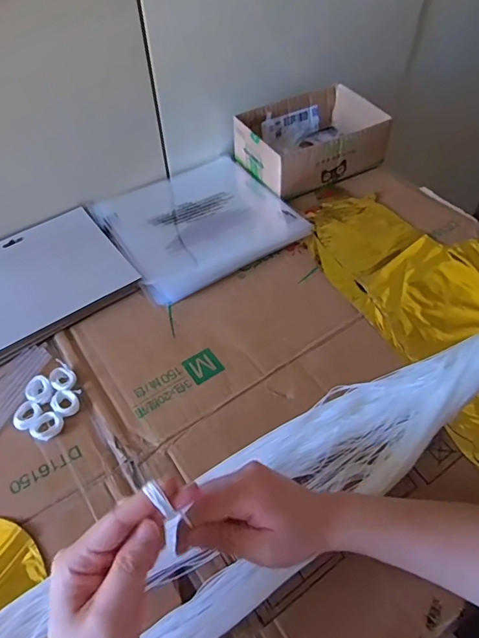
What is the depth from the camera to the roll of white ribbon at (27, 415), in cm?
43.8
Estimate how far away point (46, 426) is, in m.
0.42
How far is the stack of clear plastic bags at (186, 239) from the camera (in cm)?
60.2
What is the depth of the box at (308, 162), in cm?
65.0
